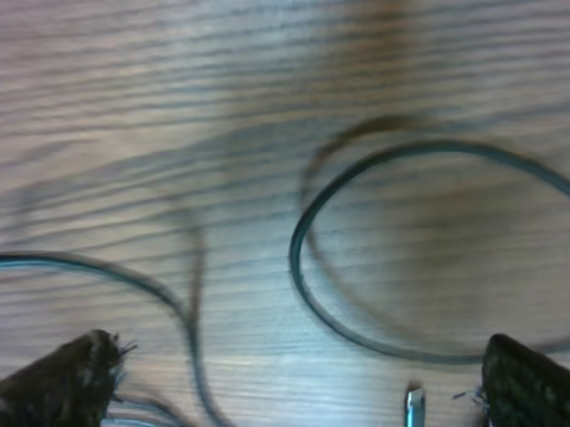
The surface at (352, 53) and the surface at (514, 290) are 118 millimeters apart.
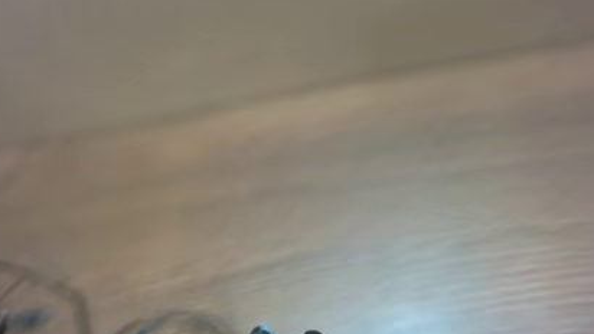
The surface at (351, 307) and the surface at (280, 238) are 128 millimeters apart.
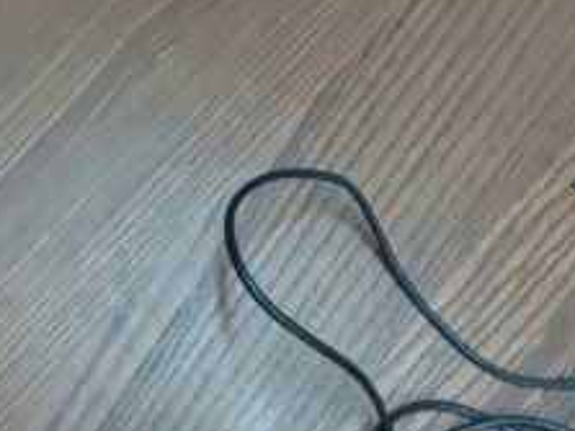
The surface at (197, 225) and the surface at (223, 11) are 128 millimeters apart.
